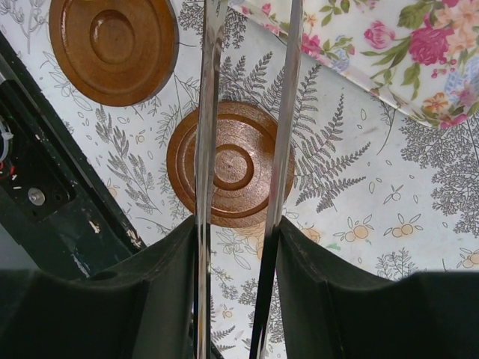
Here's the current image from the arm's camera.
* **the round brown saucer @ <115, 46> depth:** 238 mm
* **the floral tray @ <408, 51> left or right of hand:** right
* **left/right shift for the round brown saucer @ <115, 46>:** 101 mm to the left
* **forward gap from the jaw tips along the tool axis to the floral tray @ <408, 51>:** 120 mm
